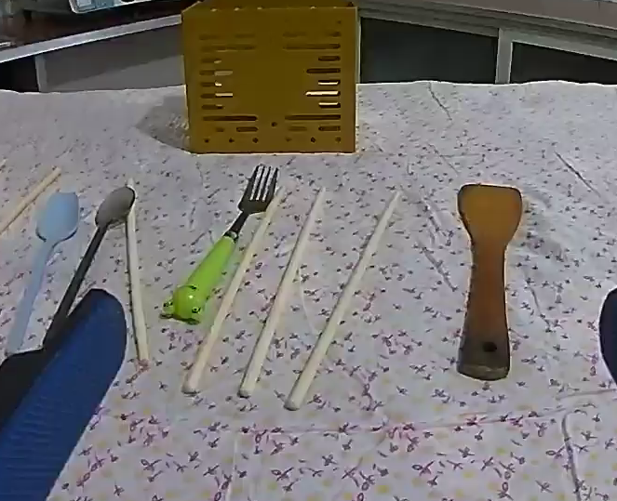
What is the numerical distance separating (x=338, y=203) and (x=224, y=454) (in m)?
0.24

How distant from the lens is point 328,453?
232mm

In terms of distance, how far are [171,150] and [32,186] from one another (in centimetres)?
13.4

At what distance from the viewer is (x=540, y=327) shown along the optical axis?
29.2cm

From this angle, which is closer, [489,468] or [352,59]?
[489,468]

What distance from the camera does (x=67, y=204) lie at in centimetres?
41.2

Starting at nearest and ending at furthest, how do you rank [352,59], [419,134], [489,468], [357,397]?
[489,468] → [357,397] → [352,59] → [419,134]

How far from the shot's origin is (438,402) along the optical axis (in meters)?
0.25

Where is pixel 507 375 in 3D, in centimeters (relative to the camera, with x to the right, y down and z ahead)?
(9.4, 6.4, 26.3)

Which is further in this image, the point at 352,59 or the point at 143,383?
the point at 352,59

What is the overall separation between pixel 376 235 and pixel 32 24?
1156 millimetres

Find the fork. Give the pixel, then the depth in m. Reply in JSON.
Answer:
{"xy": [230, 248], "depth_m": 0.363}

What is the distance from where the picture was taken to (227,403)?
257mm

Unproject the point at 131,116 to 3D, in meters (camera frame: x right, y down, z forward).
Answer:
(-0.194, -0.139, 0.594)

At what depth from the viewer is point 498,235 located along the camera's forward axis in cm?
36.9

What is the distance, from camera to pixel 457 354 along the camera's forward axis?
0.28m

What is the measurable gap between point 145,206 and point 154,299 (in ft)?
0.39

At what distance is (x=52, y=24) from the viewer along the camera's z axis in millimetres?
1123
